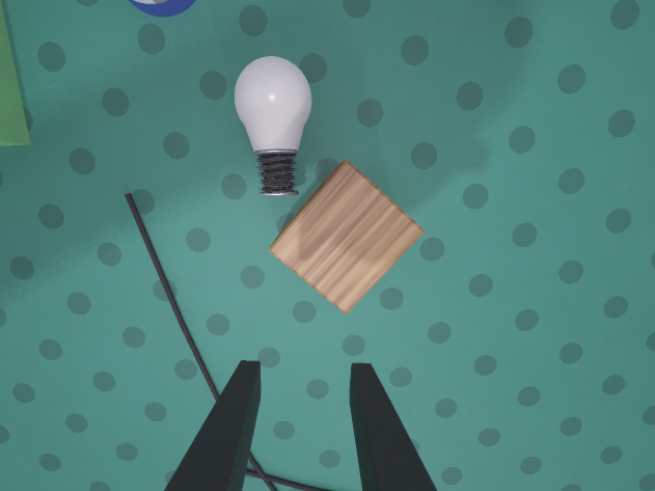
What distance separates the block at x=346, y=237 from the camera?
6.4 inches

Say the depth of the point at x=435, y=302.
9.2 inches

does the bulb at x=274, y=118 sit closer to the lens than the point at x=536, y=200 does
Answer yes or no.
Yes

